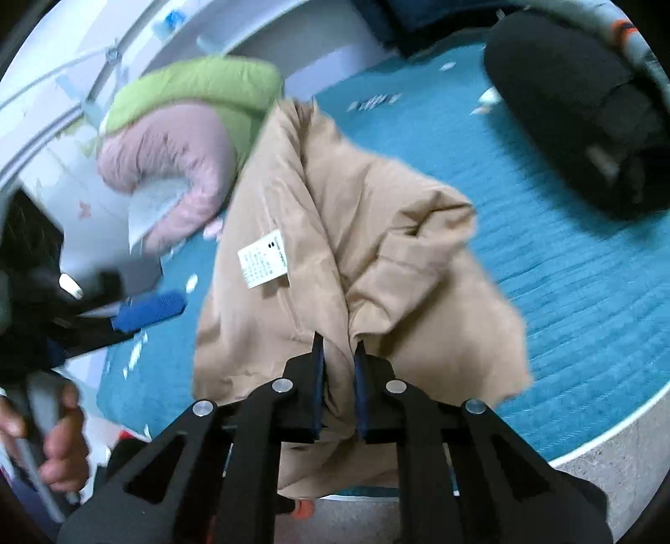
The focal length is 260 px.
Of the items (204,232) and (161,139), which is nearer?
(161,139)

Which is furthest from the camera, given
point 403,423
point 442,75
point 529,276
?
point 442,75

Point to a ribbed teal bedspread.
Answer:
(586, 293)

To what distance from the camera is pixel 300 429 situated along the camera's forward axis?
0.065 m

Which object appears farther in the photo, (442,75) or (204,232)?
(204,232)

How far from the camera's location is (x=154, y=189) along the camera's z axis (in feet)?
2.011

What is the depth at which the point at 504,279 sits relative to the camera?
0.177 m

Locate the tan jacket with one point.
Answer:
[369, 234]

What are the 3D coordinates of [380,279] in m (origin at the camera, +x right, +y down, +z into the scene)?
(0.021, 0.002, 0.116)

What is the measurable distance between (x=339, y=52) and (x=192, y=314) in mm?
1058

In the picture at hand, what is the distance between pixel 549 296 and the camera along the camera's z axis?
0.484 feet

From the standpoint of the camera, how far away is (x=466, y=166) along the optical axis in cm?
26.4

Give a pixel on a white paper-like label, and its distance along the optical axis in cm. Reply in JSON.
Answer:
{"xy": [263, 264], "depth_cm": 14.1}

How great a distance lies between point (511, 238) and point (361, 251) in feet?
0.514

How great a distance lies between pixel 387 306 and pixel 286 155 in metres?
0.111

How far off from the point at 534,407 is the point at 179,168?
2.470ft

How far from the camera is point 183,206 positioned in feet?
1.962

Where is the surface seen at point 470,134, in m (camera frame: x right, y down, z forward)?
(0.191, -0.199, 0.291)

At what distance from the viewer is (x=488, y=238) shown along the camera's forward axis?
8.02 inches

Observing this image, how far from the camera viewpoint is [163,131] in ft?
1.563
